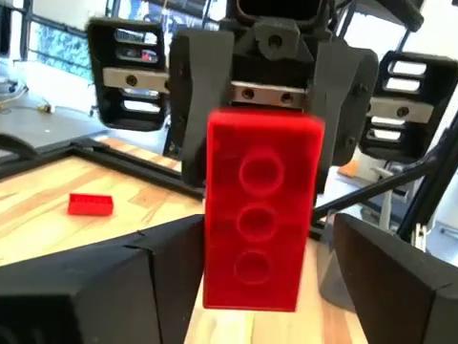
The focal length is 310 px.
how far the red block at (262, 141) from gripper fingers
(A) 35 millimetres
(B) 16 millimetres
A
